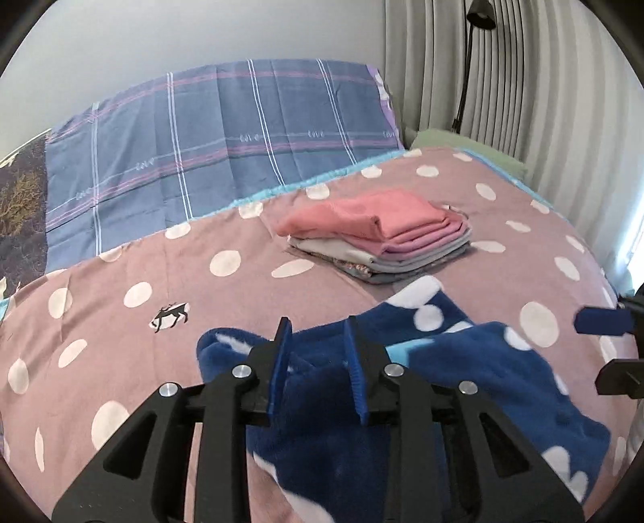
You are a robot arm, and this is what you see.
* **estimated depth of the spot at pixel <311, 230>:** 36.6 centimeters
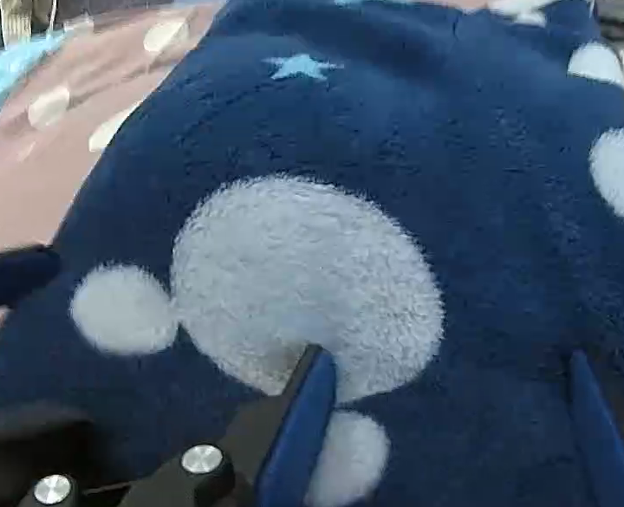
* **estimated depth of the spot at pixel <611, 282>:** 10.8 centimeters
